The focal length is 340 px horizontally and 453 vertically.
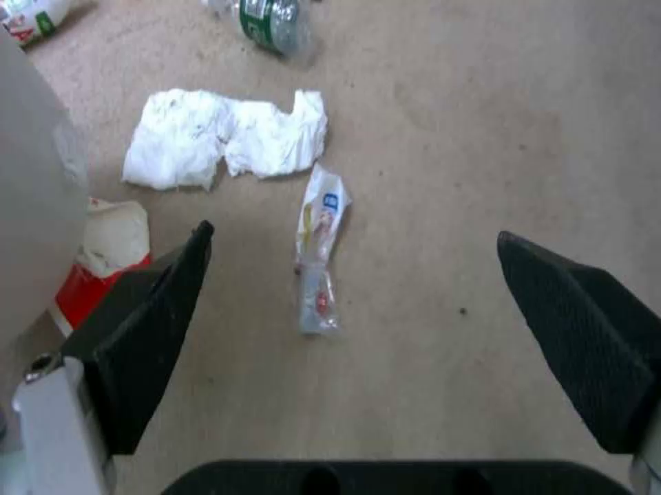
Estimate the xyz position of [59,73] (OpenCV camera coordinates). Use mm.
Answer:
(-363, -176, 444)

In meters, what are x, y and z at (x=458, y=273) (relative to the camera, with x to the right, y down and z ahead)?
(0.111, 0.016, 0.294)

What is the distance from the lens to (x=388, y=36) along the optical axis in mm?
430

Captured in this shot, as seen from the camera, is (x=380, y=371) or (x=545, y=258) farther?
(x=380, y=371)

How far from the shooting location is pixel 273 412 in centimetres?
25.8

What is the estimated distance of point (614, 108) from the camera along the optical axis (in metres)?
0.357

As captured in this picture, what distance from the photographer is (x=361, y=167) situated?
0.349m

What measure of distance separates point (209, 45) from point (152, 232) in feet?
0.726

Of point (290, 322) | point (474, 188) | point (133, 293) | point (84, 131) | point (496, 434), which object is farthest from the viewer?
point (84, 131)

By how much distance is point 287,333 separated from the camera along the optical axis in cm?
28.4

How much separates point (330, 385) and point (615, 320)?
0.210 meters

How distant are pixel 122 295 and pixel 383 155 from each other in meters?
0.299

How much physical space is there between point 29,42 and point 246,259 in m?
0.436

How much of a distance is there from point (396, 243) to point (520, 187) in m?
0.130

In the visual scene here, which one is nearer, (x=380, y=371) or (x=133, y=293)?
(x=133, y=293)

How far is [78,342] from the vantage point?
0.073 metres

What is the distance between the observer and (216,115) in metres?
0.381

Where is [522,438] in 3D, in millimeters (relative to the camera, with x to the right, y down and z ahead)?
(137, 103, 241)

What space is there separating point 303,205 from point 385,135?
0.387 ft

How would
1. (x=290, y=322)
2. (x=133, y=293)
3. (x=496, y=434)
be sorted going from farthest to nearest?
(x=290, y=322), (x=496, y=434), (x=133, y=293)

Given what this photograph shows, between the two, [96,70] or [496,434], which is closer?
[496,434]

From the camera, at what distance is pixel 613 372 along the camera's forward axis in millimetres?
74

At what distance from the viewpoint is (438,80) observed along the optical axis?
392 millimetres
